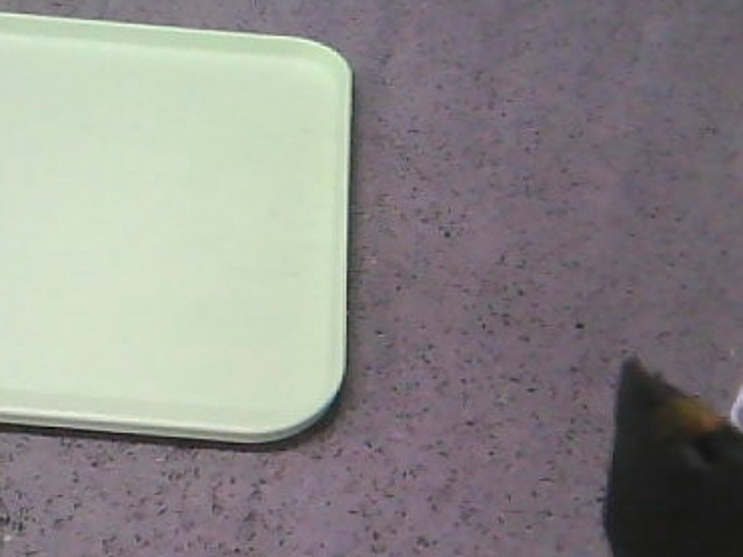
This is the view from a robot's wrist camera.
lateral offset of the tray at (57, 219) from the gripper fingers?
To line the gripper up with the tray at (57, 219), it needs to move 10.0 cm to the left.
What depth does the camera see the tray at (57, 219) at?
The range from the camera to the tray at (57, 219) is 42.7 cm.
